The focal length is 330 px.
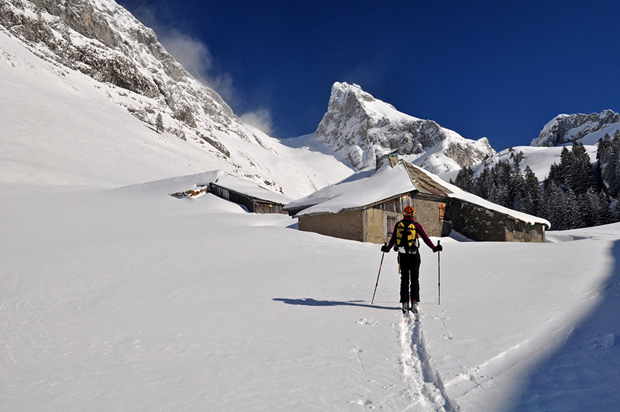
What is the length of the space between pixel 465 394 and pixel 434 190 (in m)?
21.2

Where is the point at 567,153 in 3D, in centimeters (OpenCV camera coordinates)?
(5278, -1072, 6669)

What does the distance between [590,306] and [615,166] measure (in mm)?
73884

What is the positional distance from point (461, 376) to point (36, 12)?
326 feet

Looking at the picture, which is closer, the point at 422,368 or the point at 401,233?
the point at 422,368

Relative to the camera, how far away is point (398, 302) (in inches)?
227

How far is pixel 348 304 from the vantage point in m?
5.55

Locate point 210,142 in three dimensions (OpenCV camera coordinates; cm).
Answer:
(-2218, -1420, 7225)

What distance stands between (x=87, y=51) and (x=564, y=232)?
89.9 m

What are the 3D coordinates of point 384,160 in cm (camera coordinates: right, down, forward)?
(599, -368, 2617)

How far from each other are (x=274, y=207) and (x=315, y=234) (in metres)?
16.9

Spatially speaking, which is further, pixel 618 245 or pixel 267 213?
pixel 267 213

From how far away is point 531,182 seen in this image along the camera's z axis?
2363 inches

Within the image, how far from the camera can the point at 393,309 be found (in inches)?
209

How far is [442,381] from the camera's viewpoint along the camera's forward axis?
280 centimetres

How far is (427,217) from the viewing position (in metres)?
21.5

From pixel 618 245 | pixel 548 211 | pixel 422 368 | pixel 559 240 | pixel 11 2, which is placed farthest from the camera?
pixel 11 2

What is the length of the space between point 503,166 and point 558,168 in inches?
415

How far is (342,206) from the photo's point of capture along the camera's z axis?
18000mm

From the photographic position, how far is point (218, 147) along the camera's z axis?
73.1 meters

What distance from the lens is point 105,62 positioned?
72438mm

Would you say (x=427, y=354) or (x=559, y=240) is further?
(x=559, y=240)

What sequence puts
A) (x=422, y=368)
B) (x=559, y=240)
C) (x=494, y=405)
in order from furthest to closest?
1. (x=559, y=240)
2. (x=422, y=368)
3. (x=494, y=405)
